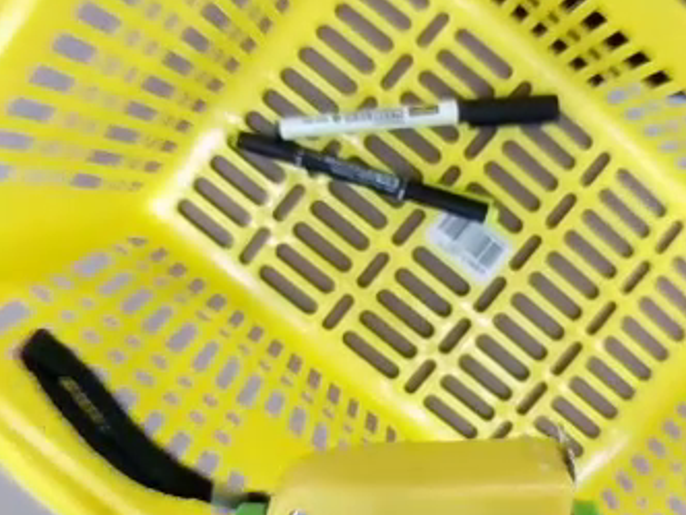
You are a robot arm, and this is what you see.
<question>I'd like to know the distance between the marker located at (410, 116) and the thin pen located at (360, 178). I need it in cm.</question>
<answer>~3.8 cm</answer>
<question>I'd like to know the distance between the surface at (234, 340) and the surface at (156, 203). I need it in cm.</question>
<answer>~8.6 cm</answer>
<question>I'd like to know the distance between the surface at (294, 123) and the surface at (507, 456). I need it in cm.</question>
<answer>~25.9 cm</answer>
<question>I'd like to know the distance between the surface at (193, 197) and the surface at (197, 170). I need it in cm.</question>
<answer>~1.4 cm</answer>
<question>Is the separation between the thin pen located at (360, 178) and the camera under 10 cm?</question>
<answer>No.</answer>
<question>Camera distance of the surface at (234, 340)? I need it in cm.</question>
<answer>Looks like 33.3 cm.</answer>
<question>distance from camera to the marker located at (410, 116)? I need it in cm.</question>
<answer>35.3 cm from the camera.</answer>
